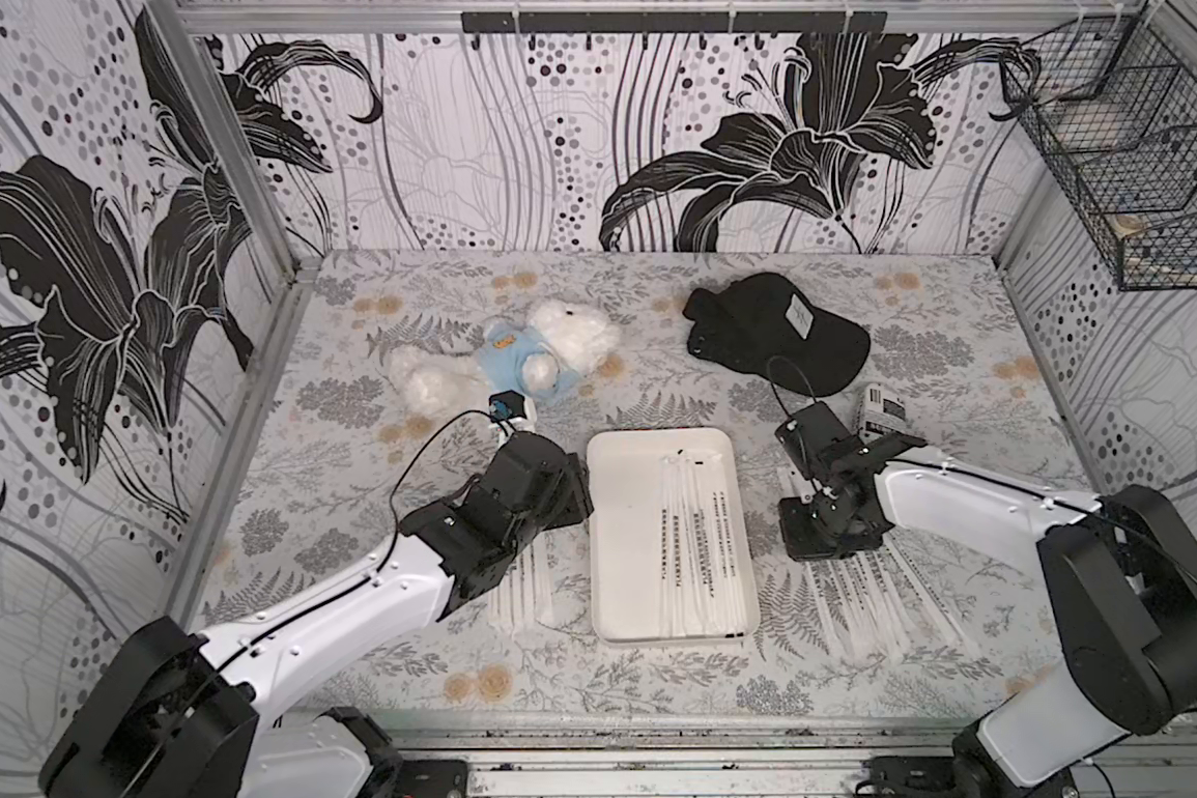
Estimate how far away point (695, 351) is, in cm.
111.6
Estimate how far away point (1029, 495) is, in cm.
53.8
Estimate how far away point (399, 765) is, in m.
0.688
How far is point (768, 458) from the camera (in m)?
1.008
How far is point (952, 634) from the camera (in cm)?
85.4
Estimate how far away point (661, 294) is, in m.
1.201
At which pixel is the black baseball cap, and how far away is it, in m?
(764, 325), 1.074 m
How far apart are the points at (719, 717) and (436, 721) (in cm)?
30.6
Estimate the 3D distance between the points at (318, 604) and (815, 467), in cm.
48.1
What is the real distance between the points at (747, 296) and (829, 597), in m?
0.425
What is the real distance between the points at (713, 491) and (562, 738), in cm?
33.4
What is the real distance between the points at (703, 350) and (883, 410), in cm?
26.1
